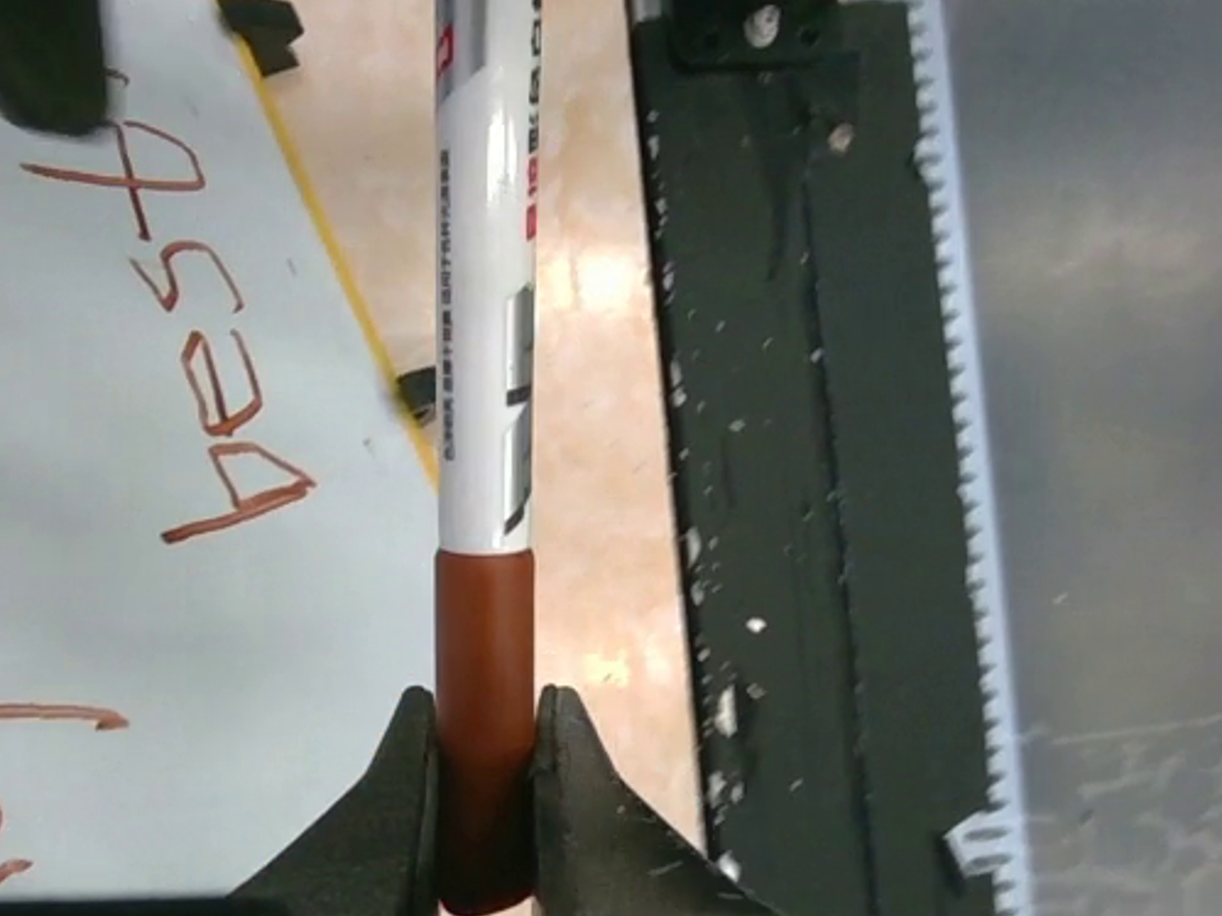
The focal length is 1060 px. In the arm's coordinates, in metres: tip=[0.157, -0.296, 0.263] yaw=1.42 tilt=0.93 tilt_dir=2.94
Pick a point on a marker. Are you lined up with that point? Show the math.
Marker: pixel (491, 630)
Where the gripper would land if lowered straight down: (443, 668)
Offset right in the picture ≈ -0.004 m
Offset up in the picture ≈ 0.011 m
Picture right, in the arm's axes = (cos(yaw), sin(yaw)) = (cos(1.42), sin(1.42)) = (0.150, 0.989)
Picture up, in the arm's axes = (-sin(yaw), cos(yaw)) = (-0.989, 0.150)
Move = offset right * picture right + offset up * picture up = -0.004 * (0.150, 0.989) + 0.011 * (-0.989, 0.150) = (-0.011, -0.002) m
New position = tip + move = (0.157, -0.296) + (-0.011, -0.002) = (0.146, -0.298) m
Length of the move = sqrt((-0.011)^2 + (-0.002)^2) = 0.011 m
Lined up (within 0.02 m)? 0.011 < 0.02, so yes
